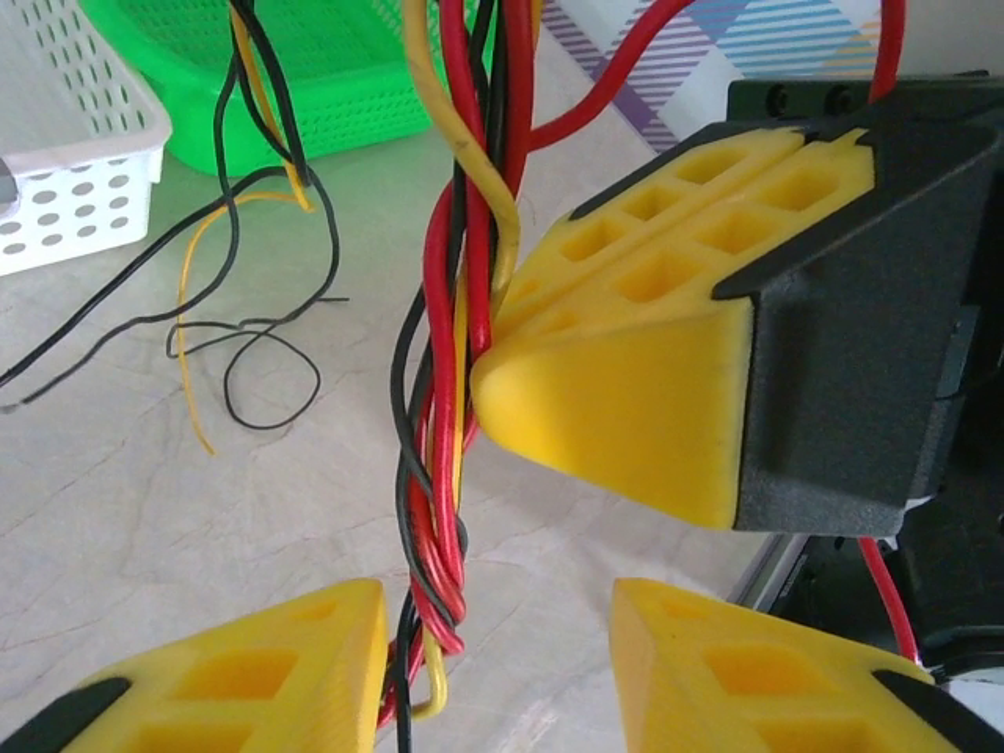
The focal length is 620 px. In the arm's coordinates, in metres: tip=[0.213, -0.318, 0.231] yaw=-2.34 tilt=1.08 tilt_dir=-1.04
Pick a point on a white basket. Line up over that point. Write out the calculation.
White basket: pixel (65, 168)
Going straight down, the gripper lands at: (265, 710)
Offset right in the picture ≈ -0.122 m
Offset up in the picture ≈ 0.176 m
Picture right, in the arm's axes = (cos(yaw), sin(yaw)) = (cos(-2.34), sin(-2.34)) = (-0.696, -0.718)
Picture up, in the arm's axes = (-sin(yaw), cos(yaw)) = (0.718, -0.696)
Move = offset right × picture right + offset up × picture up = -0.122 × (-0.696, -0.718) + 0.176 × (0.718, -0.696) = (0.211, -0.035) m
New position = tip + move = (0.213, -0.318) + (0.211, -0.035) = (0.424, -0.353) m
Distance to move = √(0.211² + (-0.035)²) = 0.214 m
Already lined up (within 0.02 m)? 0.214 ≥ 0.02, so no
